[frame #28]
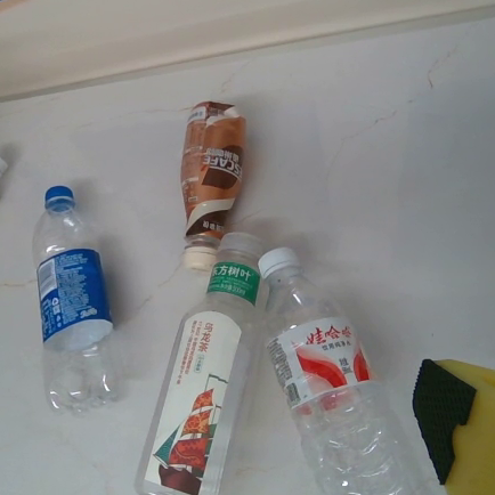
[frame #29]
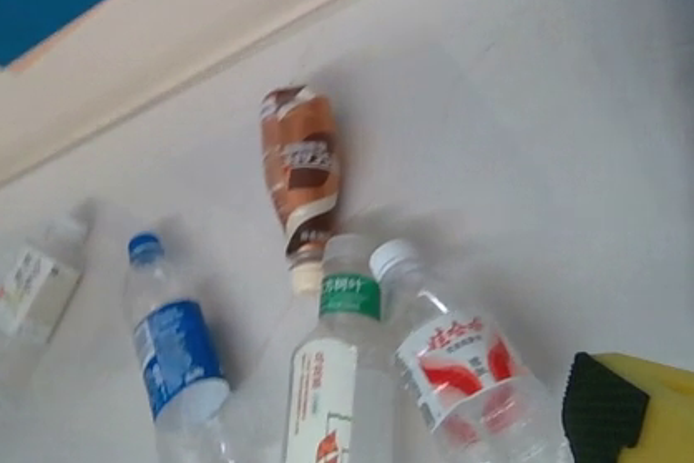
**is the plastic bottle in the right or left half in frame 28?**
right

